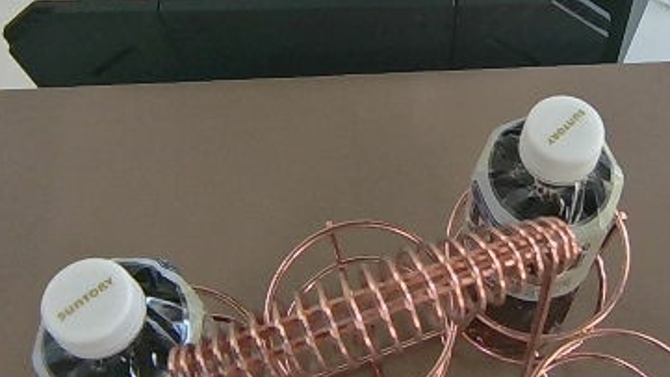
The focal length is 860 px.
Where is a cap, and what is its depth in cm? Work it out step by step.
Location: (91, 305)
Edges: (59, 273), (128, 343)
Size in pixels = √((128 - 59)² + (343 - 273)²) = 98 px
Physical size ≈ 3.3 cm
Distance = focal length · physical size / size in pixels = 860 · 3.3 / 98 = 29.0 cm
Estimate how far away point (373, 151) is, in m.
0.550
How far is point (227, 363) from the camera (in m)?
0.231
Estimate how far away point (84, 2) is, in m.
0.530
